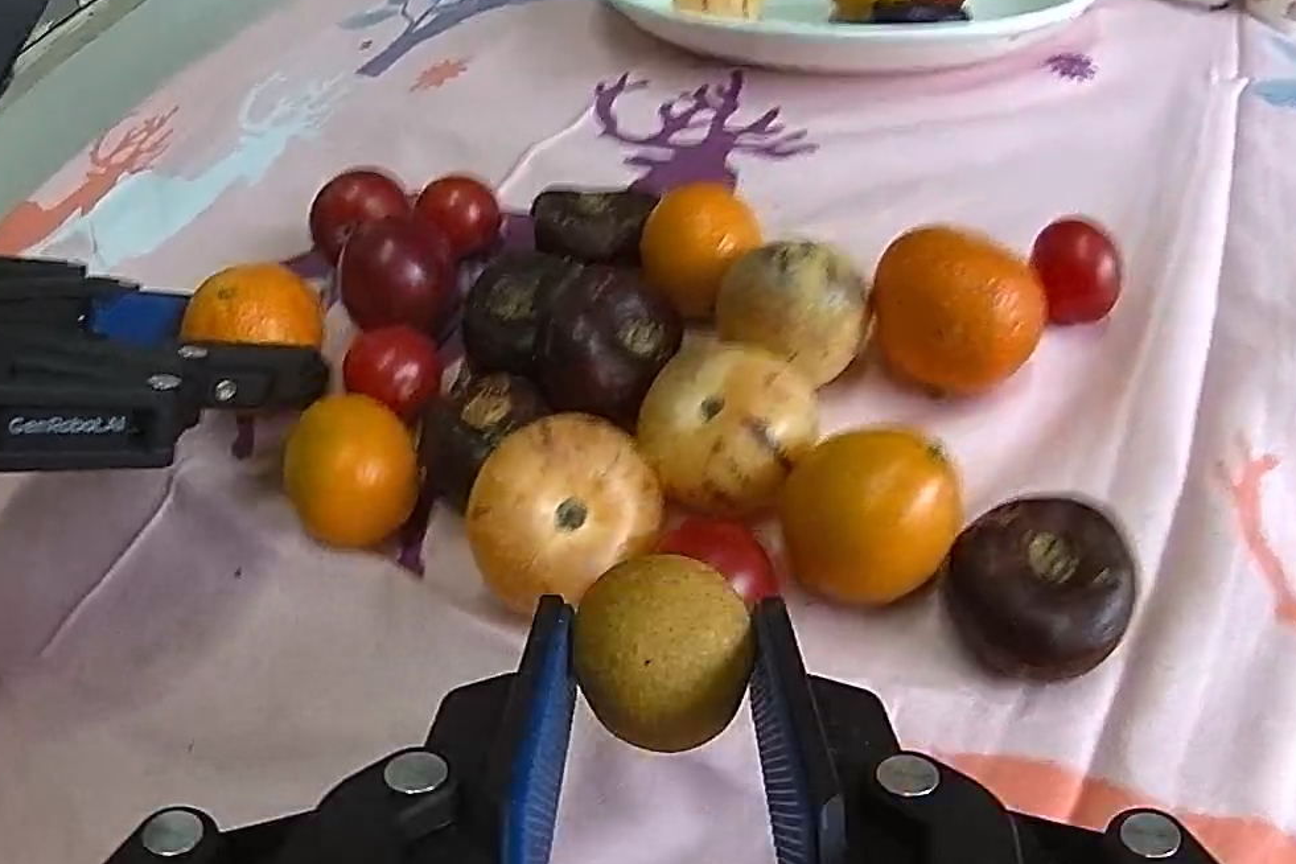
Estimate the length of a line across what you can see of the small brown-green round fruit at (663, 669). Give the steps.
Physical span ≈ 2.9 cm
Edge pixels: (663, 555), (663, 753)
Span in the image = 753 - 555 = 198 px
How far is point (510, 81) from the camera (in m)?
0.355
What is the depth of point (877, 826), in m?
0.071
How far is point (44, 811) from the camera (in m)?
0.155
